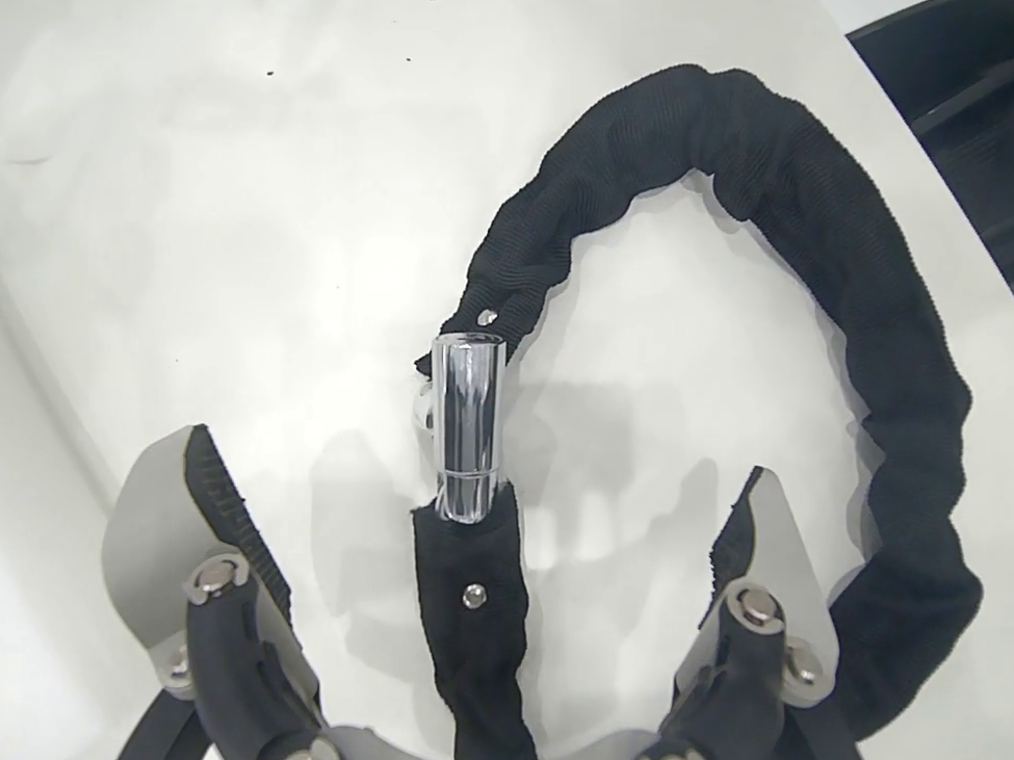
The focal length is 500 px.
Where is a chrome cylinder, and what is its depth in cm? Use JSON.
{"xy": [469, 427], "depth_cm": 12.6}
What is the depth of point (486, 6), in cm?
18.2
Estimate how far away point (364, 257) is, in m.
0.175
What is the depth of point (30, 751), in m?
0.122
